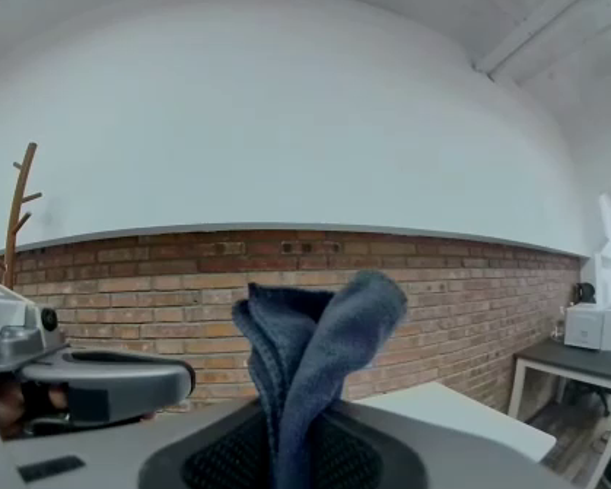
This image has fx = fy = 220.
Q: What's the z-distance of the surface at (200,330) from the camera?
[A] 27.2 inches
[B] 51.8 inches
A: A
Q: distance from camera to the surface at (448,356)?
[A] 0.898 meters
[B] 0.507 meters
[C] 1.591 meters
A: A
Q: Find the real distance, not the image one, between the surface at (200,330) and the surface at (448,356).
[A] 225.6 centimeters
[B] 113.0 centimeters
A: B
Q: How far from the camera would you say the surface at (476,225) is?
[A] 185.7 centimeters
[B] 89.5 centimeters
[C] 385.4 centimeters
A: B
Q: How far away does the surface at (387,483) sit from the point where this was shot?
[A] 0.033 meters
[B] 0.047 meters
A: A
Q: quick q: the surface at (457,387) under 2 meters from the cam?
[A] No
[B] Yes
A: B
